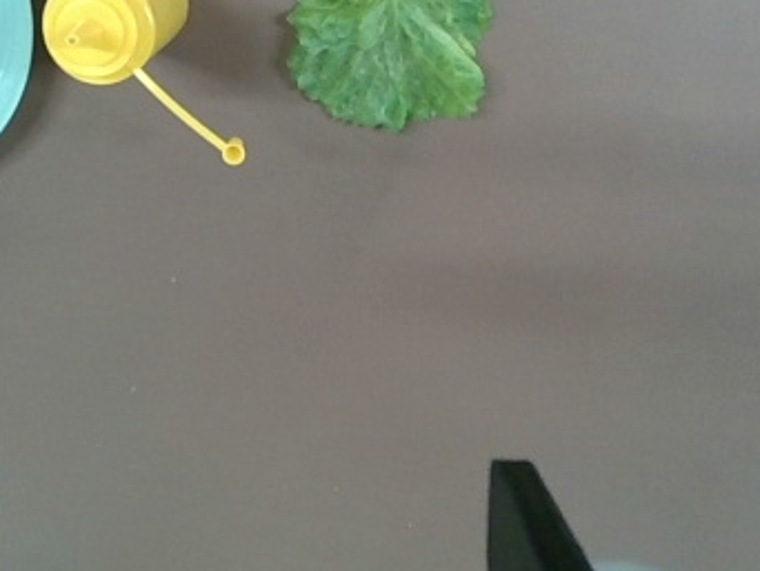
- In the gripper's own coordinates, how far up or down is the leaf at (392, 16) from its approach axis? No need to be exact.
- 0.11 m up
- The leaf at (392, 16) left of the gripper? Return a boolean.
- False
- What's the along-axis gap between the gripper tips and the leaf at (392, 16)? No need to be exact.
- 0.33 m
